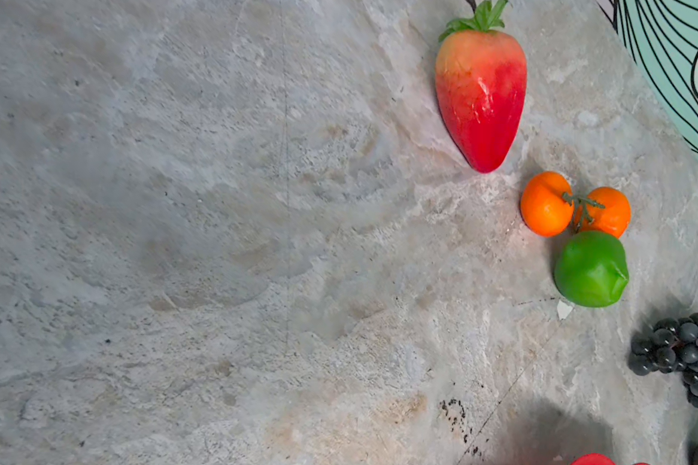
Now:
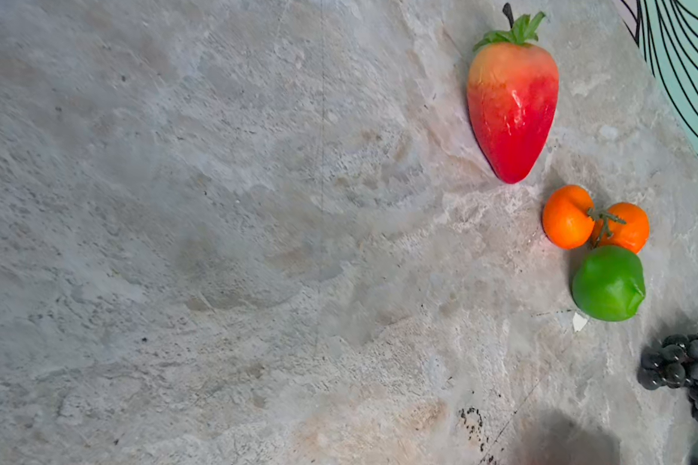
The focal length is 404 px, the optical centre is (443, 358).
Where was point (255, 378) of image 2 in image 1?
[224, 376]
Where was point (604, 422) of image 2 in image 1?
[595, 410]
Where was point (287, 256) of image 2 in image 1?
[253, 253]
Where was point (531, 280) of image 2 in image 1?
[512, 269]
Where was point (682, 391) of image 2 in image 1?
[676, 375]
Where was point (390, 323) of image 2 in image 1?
[363, 317]
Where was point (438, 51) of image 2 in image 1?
[404, 43]
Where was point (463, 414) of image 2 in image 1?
[444, 406]
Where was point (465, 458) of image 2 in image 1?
[448, 449]
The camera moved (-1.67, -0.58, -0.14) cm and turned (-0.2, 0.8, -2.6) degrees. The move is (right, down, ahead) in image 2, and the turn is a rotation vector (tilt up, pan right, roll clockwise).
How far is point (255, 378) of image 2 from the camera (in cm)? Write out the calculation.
Match in image 1: (224, 376)
Lens distortion: small
With the camera's turn undone = (224, 376) rotated by (0.2, -0.8, 2.6) degrees = (216, 365)
Parallax in x = 216 - 255 = -39 px
Pixels from centre = 216 - 443 = -227 px
Depth = (focal length * move right - pixels from centre * move ahead) / parallax = (404 * (-1.67) - (-227) * (-0.14)) / (-39) = (-674.68 - 31.78) / (-39) = -706.46 / (-39) = 18.1 cm
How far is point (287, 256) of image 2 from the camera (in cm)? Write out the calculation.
Match in image 1: (253, 253)
Lens distortion: small
With the camera's turn undone = (253, 253) rotated by (0.2, -0.8, 2.6) degrees = (251, 242)
Parallax in x = 251 - 287 = -36 px
Pixels from centre = 251 - 443 = -192 px
Depth = (focal length * move right - pixels from centre * move ahead) / parallax = (404 * (-1.67) - (-192) * (-0.14)) / (-36) = (-674.68 - 26.88) / (-36) = -701.56 / (-36) = 19.5 cm
